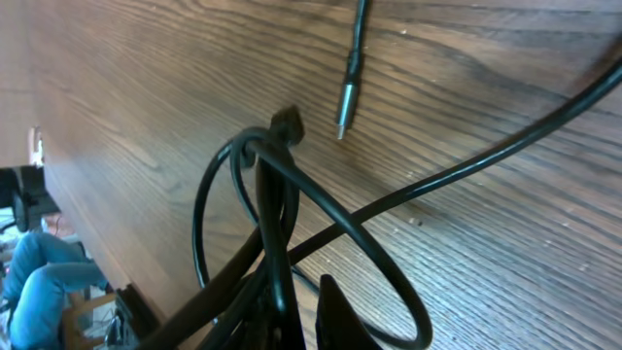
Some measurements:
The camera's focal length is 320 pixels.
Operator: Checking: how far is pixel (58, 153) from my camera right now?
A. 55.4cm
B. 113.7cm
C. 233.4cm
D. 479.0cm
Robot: A. 55.4cm
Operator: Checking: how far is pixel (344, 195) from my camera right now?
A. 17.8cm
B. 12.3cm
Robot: A. 17.8cm
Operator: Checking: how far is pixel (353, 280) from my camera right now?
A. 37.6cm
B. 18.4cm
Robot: B. 18.4cm
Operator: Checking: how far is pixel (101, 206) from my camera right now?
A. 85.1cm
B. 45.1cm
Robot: B. 45.1cm
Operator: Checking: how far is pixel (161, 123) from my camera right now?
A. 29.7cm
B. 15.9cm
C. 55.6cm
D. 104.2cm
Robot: A. 29.7cm
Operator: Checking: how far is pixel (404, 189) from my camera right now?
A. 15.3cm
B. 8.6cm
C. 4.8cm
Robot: A. 15.3cm
